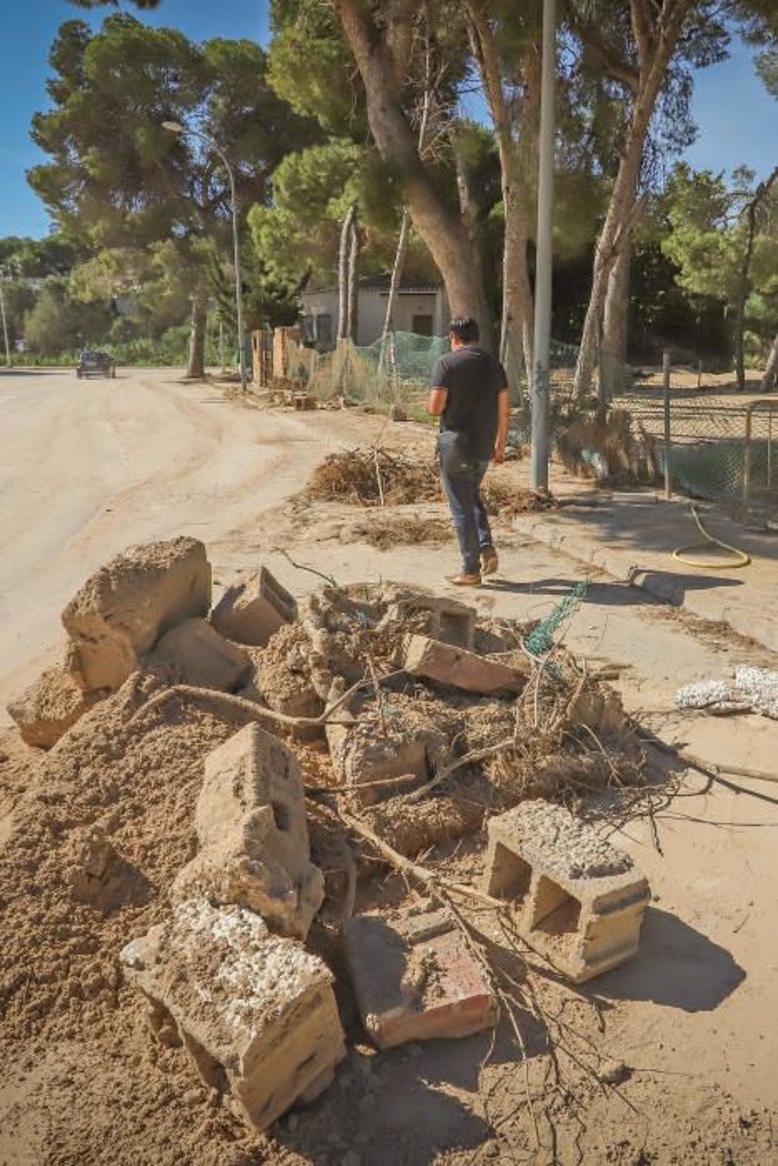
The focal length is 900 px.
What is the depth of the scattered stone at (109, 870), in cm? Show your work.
Endpoints: (74, 831), (141, 904)
True size ~ 33.5 cm
Size in the image = sqrt((141 - 74)**2 + (904 - 831)**2) = 99 px
Distance from the camera = focal length * true size / size in the image = 900 * 33.5 / 99 = 304.5 cm
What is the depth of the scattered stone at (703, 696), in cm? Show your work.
Endpoints: (674, 699), (732, 688)
True size ~ 30.2 cm
Size in the image = sqrt((732 - 674)**2 + (699 - 688)**2) = 59 px
Distance from the camera = focal length * true size / size in the image = 900 * 30.2 / 59 = 460.7 cm
